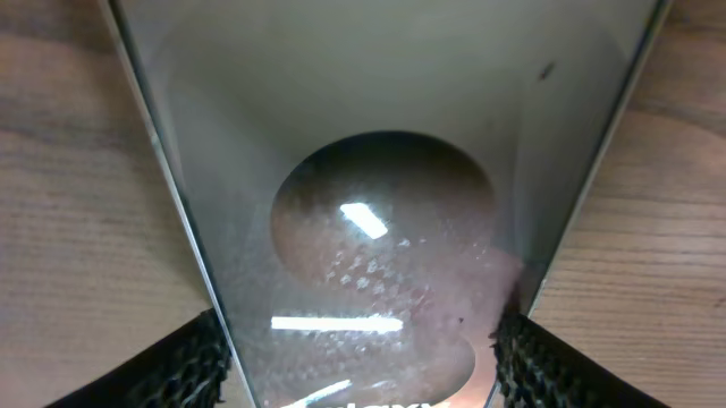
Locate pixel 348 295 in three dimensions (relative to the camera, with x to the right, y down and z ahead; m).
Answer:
(-0.004, 0.022, 0.091)

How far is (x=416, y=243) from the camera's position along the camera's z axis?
0.083m

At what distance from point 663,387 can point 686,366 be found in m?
0.014

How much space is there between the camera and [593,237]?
0.300 feet

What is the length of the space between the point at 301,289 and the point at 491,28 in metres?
0.068

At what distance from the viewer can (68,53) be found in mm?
62

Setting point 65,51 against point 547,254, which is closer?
point 65,51

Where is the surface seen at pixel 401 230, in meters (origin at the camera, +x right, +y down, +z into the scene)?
(0.008, 0.006, 0.081)

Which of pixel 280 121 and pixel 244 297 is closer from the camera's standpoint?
pixel 280 121

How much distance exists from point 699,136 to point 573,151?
2.9cm

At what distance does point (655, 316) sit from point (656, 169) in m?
0.058

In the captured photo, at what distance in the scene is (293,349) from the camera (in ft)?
0.336

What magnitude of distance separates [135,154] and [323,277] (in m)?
0.047

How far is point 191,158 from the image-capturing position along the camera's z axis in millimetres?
71

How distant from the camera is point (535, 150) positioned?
72 mm

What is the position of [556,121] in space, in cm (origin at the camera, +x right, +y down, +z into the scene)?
(3.6, -1.6, 6.9)

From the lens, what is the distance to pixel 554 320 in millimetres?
109

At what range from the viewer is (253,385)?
0.113 m

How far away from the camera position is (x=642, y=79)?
0.067m

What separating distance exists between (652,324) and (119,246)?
0.154m
